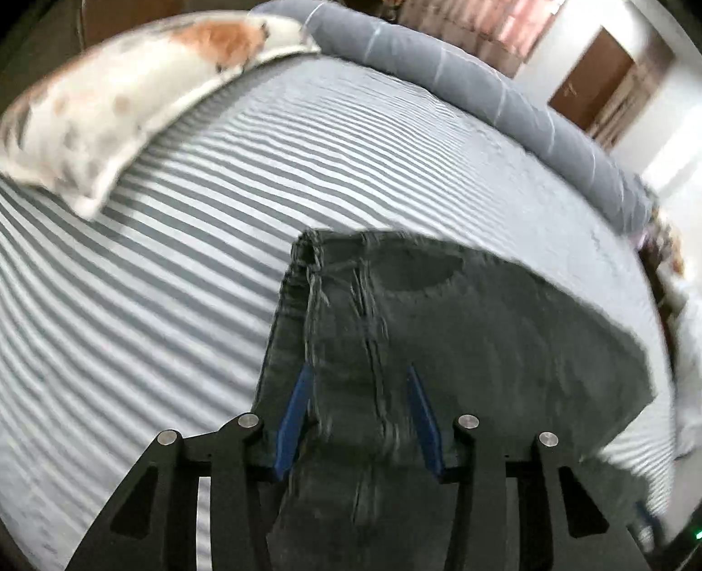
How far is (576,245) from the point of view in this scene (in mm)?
414

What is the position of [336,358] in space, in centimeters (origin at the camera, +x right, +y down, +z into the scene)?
(-0.9, 4.5, 16.9)

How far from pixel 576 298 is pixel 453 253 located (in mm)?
257

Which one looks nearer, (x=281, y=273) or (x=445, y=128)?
(x=281, y=273)

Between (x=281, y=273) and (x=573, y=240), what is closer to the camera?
(x=281, y=273)

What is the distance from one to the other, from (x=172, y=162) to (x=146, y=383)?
0.696ft

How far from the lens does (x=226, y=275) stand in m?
0.185

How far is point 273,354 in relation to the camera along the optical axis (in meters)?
0.165

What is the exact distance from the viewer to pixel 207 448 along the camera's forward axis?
0.205ft

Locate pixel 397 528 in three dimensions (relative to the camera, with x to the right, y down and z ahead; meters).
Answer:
(0.027, 0.145, 0.118)

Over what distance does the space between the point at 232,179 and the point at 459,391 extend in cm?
26.4

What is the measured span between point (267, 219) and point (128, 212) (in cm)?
13.3

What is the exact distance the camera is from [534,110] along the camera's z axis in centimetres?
55.2

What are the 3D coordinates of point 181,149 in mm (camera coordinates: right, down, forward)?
(-184, -147, 234)

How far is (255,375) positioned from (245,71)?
1.670ft

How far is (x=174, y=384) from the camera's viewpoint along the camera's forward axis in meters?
0.139

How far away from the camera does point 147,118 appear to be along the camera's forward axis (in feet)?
0.582

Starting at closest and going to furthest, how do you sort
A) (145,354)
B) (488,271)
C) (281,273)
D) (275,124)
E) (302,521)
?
(302,521) → (145,354) → (281,273) → (488,271) → (275,124)

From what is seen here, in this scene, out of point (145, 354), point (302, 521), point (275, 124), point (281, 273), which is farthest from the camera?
point (275, 124)

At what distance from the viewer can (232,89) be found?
1.066 feet

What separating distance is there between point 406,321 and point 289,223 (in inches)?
4.83

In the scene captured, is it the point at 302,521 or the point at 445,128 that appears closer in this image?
the point at 302,521

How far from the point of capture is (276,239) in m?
0.213
